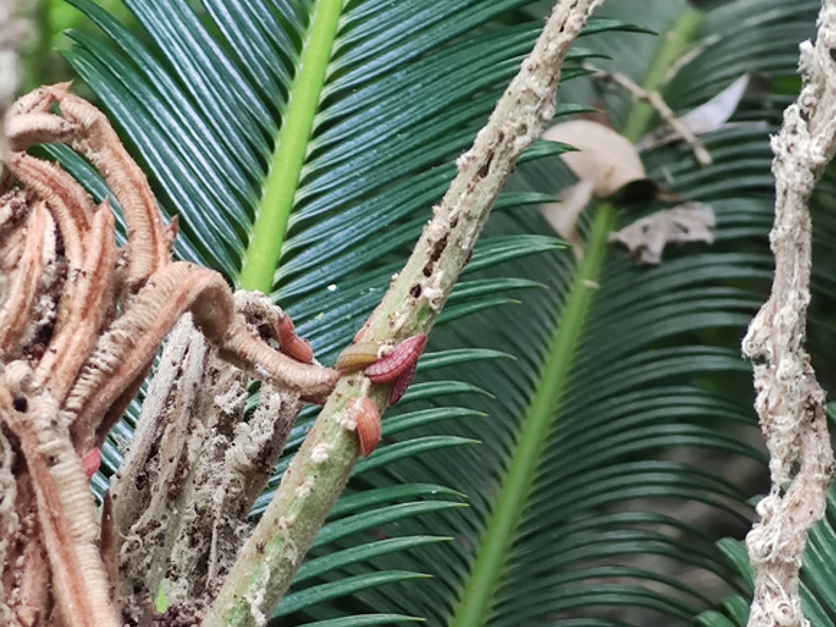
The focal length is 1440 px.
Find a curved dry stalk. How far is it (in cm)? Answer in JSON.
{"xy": [156, 327], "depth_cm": 34.9}
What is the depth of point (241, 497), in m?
0.39
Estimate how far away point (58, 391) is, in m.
0.34
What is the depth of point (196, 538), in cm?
39.1
